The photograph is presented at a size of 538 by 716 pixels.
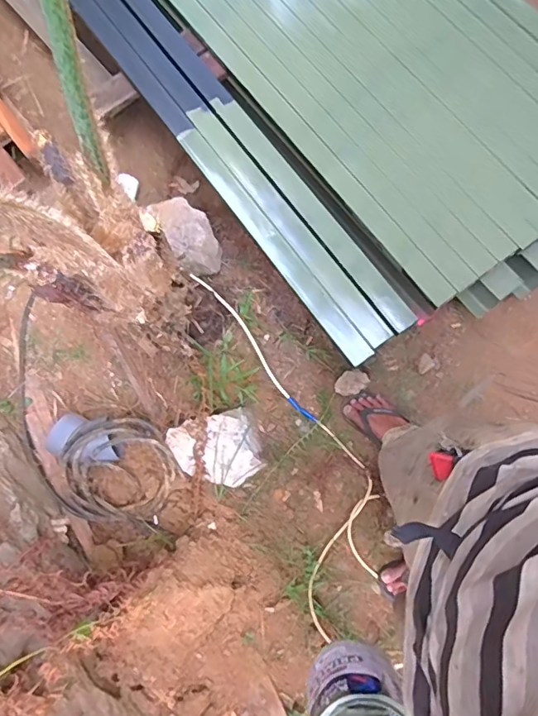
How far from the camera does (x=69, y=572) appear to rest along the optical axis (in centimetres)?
95.5

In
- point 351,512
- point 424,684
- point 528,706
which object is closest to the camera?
point 528,706

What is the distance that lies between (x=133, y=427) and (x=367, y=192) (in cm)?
82.5

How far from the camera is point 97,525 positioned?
131.8 cm

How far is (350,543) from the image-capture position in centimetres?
124.3

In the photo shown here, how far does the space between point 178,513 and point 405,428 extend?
0.63 metres

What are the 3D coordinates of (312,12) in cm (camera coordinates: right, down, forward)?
(11.7, -93.2, 132.1)

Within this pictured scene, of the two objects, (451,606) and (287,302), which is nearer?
(451,606)

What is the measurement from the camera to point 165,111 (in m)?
1.29

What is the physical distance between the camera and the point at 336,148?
1.20 meters

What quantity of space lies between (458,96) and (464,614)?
1225 millimetres

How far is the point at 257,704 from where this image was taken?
1130mm

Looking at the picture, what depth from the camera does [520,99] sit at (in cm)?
119.7

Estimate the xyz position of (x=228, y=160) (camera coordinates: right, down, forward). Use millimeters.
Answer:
(-101, -499, 1238)

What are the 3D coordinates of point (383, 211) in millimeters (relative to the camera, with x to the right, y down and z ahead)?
(270, -346, 1155)

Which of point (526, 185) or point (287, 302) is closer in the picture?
point (526, 185)

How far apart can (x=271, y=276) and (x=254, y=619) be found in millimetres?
904

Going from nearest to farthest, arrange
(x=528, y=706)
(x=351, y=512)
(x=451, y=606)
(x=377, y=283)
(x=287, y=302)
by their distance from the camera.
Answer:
1. (x=528, y=706)
2. (x=451, y=606)
3. (x=377, y=283)
4. (x=351, y=512)
5. (x=287, y=302)

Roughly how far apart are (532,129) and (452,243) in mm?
357

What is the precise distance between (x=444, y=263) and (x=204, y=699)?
114.9cm

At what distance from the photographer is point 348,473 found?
1.29 meters

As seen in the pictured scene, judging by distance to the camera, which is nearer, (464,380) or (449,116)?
(449,116)

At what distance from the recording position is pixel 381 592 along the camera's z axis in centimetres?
121.9
